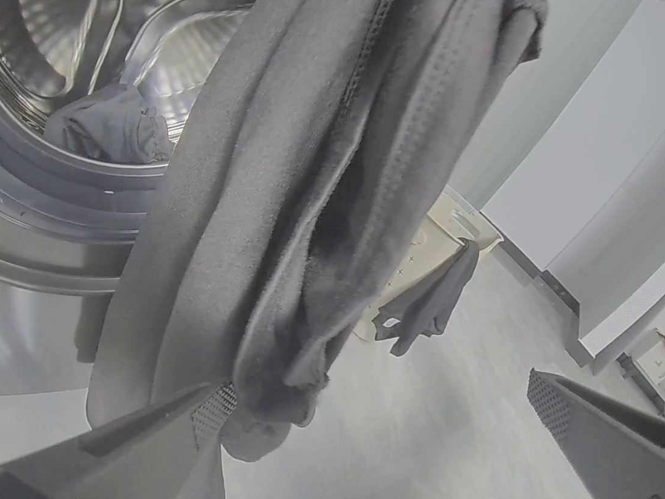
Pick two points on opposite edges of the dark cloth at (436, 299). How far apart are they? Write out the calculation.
Physical size ≈ 23.6 cm
Edge pixels: (389, 338), (475, 268)
Size in pixels = √((475 - 389)² + (338 - 268)²) = 111 px
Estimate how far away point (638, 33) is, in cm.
166.7
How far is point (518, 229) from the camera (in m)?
2.279
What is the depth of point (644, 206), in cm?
187.3
